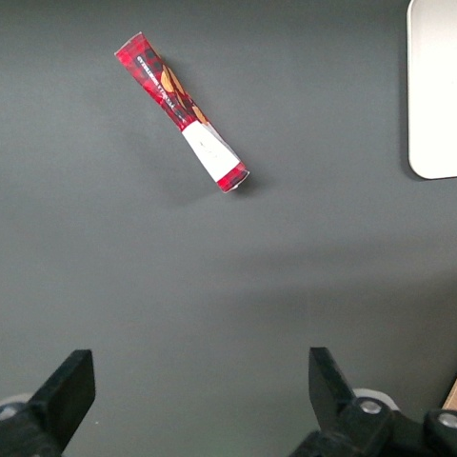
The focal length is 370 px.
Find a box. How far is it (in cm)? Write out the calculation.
Position in the image: (183, 112)
Endpoints: (127, 42), (238, 185)
Size in pixels = √((238 − 127)² + (185 − 42)²) = 181 px
Real size ≈ 21.3 cm
Depth = focal length × real size / size in pixels = 370 × 21.3 / 181 = 43.5 cm
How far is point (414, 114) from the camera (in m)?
0.538
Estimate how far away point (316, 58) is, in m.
0.525
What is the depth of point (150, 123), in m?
0.541
